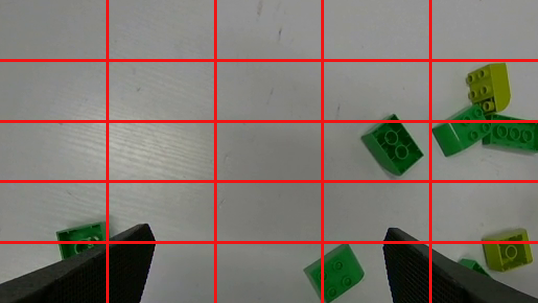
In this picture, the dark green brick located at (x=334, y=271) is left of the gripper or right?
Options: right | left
right
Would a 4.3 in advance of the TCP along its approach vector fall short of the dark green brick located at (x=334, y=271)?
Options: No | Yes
No
